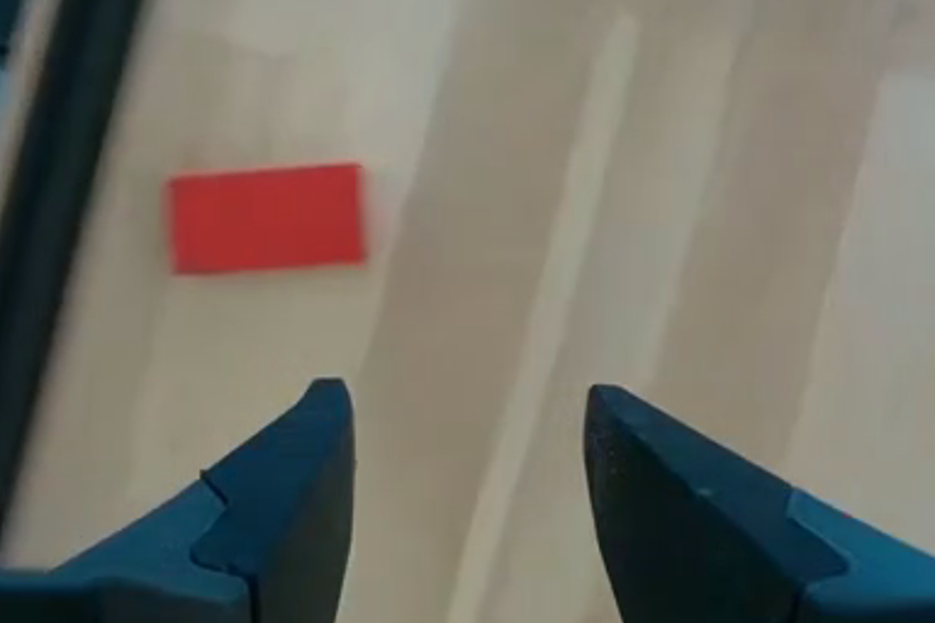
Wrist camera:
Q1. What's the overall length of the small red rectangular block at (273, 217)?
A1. That's around 5.9 centimetres.

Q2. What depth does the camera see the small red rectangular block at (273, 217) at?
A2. About 24.4 centimetres from the camera.

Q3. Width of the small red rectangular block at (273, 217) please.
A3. Best guess: 3.0 centimetres.

